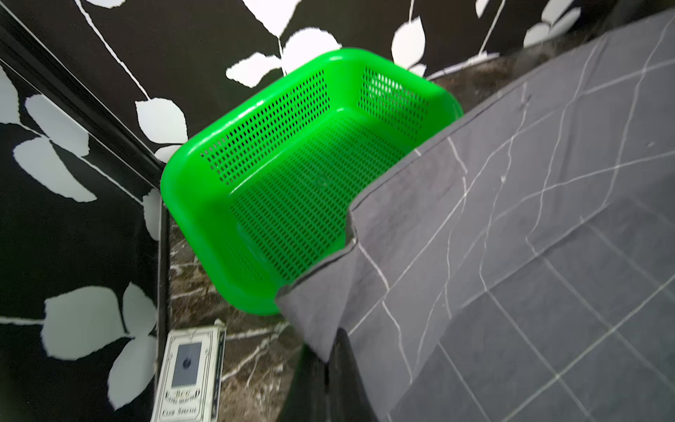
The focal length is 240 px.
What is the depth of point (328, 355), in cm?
7.9
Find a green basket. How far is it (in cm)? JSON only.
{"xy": [263, 182], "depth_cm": 40.7}
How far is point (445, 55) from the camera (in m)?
0.494
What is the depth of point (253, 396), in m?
0.267
